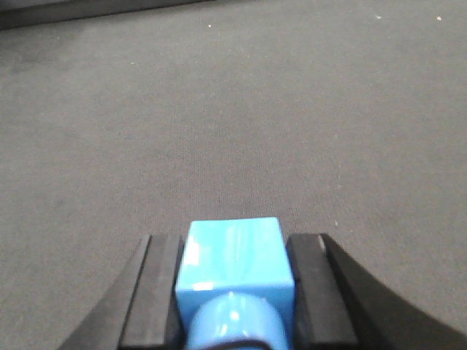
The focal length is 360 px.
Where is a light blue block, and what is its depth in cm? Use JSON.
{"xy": [230, 255], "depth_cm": 10.0}
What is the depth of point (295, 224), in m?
0.376
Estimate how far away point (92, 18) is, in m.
0.775
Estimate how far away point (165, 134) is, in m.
0.506
